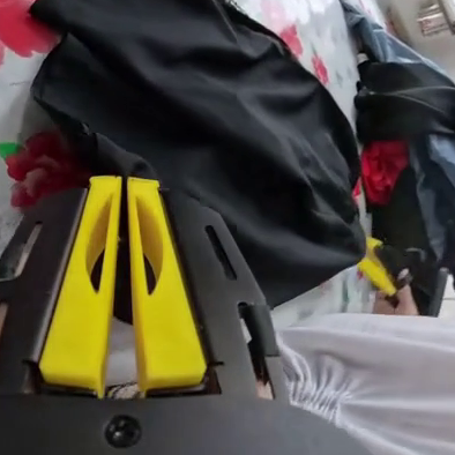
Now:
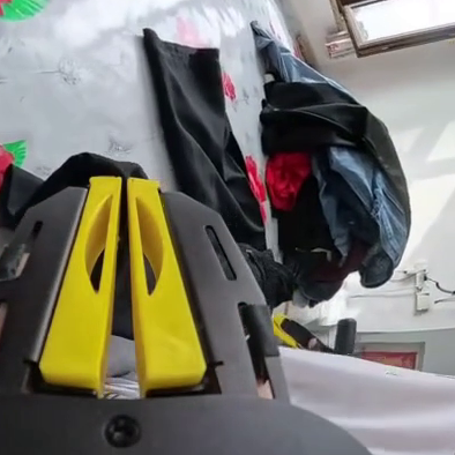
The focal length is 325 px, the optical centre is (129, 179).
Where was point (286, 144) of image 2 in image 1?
[383, 132]
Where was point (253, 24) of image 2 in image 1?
[342, 0]
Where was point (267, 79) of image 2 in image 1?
[360, 58]
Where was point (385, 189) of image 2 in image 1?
out of view
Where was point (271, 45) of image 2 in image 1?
[363, 22]
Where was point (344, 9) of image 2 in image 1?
out of view
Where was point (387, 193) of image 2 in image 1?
out of view
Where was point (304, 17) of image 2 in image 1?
out of view
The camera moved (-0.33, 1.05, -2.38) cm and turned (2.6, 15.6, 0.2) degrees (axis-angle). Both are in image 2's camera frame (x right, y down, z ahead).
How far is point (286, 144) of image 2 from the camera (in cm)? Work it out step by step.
Same point in image 1: (383, 132)
Lens distortion: too large to triangulate
Estimated depth ≈ 91.3 cm
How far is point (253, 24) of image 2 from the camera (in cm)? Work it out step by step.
Same point in image 1: (342, 0)
Lens distortion: too large to triangulate
Estimated depth ≈ 108.8 cm
